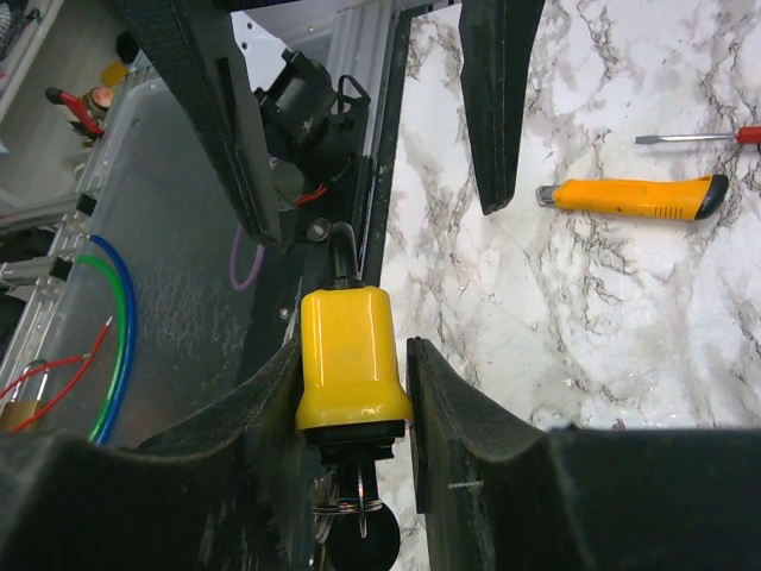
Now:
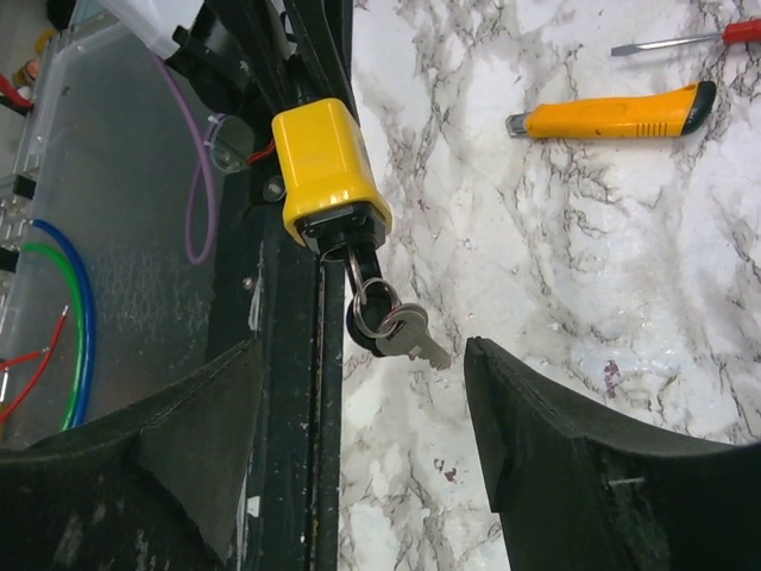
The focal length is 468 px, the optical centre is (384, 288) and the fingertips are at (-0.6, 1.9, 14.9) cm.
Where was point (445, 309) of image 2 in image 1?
[467, 356]
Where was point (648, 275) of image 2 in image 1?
[658, 343]
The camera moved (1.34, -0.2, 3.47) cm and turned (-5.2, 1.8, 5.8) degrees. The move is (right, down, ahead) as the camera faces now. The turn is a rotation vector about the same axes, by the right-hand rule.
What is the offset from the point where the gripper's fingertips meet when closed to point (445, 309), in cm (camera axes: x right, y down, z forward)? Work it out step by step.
Match in image 1: (467, 356)
Lens distortion: small, but there's too little parallax to triangulate reliably
Estimated depth ≈ 37.5 cm
Right of the camera = (x − centre x) × depth ÷ focal length = (445 − 384) × 37.5 ÷ 468 = 4.9 cm
Down from the camera = (y − centre y) × depth ÷ focal length = (309 − 288) × 37.5 ÷ 468 = 1.7 cm
Offset = (right, down, depth) − fingertips = (4.9, 1.7, 37.5) − (-0.6, 1.9, 14.9) = (5.5, -0.2, 22.6) cm
Is that point where the fingertips would close? no
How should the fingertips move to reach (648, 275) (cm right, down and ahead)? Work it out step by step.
Match in image 1: (658, 343)
Lens distortion: small
With the camera's turn undone = (658, 343) rotated by (5.2, -1.8, -5.8) degrees = (640, 273)
Shift in x = 640 − 648 = -8 px, too small to triangulate
Estimated depth ≈ 32.0 cm
Right of the camera ≈ 18.3 cm
Down from the camera ≈ -0.9 cm
Offset = (right, down, depth) − fingertips = (18.3, -0.9, 32.0) − (-0.6, 1.9, 14.9) = (18.9, -2.8, 17.1) cm
Is that point where the fingertips would close? no
